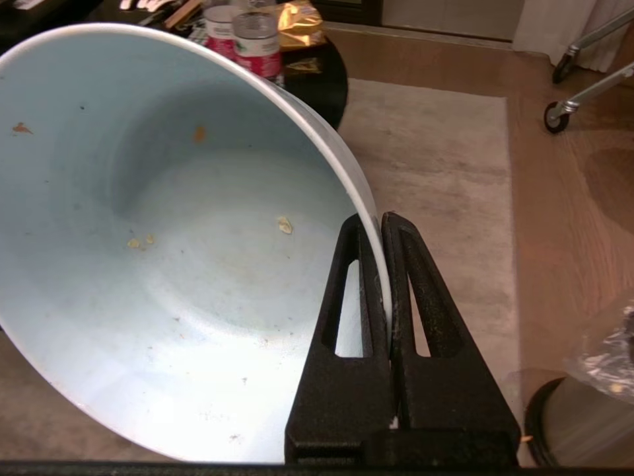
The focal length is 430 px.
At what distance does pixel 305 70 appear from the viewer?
0.78m

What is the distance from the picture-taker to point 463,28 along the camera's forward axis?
1.95 meters

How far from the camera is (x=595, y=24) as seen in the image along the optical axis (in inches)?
62.77

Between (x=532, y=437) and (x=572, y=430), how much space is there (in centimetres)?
9.1

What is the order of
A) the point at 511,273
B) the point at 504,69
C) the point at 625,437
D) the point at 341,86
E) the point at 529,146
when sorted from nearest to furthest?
the point at 625,437 < the point at 341,86 < the point at 511,273 < the point at 529,146 < the point at 504,69

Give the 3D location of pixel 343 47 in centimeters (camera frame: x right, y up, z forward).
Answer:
(12.1, 82.9, 185.4)

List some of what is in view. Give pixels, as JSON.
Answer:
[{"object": "scraps", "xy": [282, 225]}, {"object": "dish", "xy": [139, 232]}]

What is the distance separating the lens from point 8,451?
77.1cm

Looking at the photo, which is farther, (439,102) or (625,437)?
(439,102)

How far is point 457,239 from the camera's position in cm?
108.7

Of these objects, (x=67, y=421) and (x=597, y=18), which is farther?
(x=597, y=18)

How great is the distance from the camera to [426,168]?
1284 mm

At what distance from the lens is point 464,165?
1294mm

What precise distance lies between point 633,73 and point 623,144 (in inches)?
11.68

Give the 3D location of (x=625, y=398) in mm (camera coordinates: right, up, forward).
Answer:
(378, -196, 490)

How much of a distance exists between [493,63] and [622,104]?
0.53 metres

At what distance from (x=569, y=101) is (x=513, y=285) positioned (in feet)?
2.40

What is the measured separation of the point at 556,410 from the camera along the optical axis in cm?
69.7
